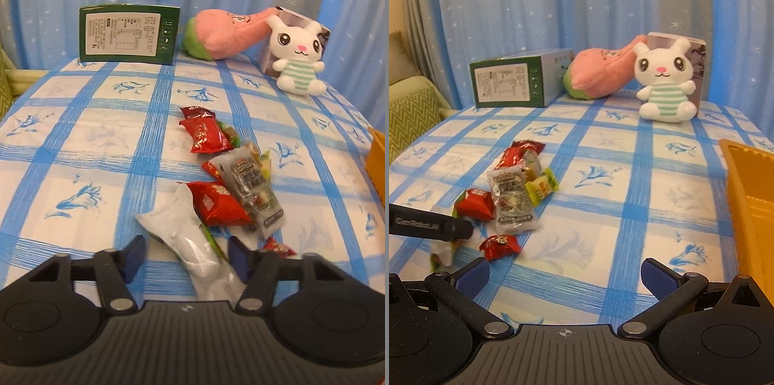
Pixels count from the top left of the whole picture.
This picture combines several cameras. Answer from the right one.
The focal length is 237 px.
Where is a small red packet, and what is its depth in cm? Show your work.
Position in the image: (501, 245)
Edge pixels: (496, 234), (503, 257)
Span in the image = sqrt((503 - 496)^2 + (257 - 234)^2) = 24 px
Actual span ≈ 2.3 cm
Depth = focal length * actual span / span in the image = 237 * 2.3 / 24 = 22.7 cm
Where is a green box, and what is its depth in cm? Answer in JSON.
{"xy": [515, 80], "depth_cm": 49.8}
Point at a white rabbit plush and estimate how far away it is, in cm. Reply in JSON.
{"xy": [663, 80], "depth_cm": 38.8}
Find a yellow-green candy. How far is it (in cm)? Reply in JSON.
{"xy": [541, 186], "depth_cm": 27.7}
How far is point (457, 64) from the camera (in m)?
1.08
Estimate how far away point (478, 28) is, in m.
0.88
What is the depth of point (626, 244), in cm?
23.1
